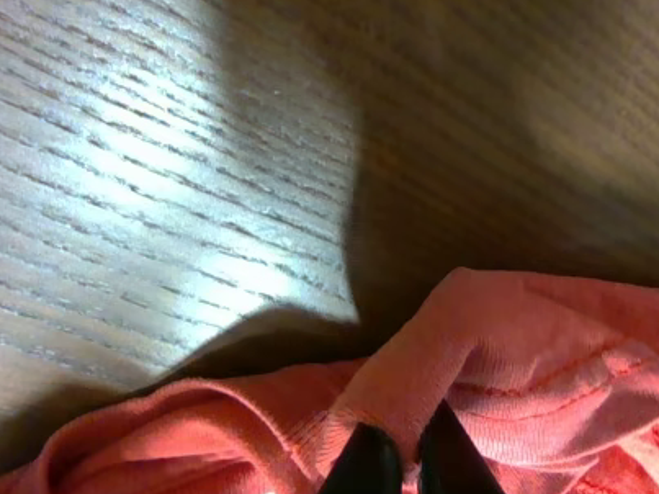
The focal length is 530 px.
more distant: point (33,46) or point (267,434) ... point (267,434)
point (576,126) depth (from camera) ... 10.4 centimetres
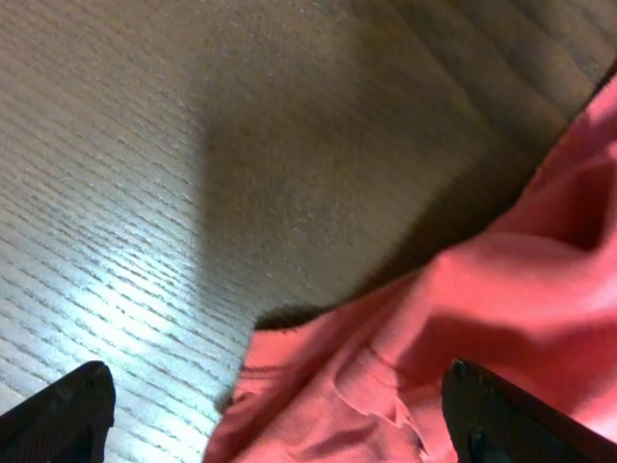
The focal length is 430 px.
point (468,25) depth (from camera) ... 15.2 centimetres
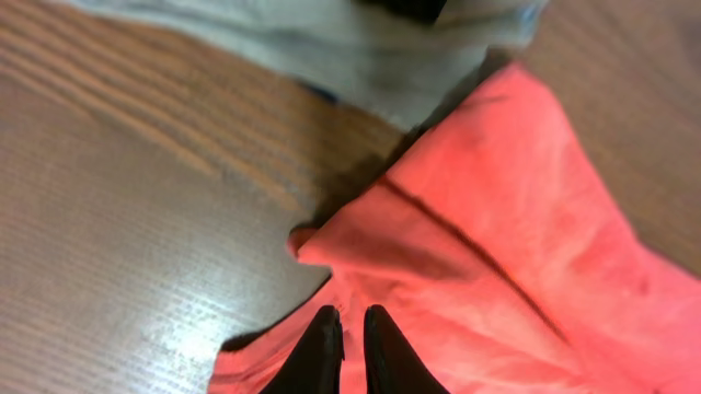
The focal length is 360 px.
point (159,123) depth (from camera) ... 20.8 centimetres
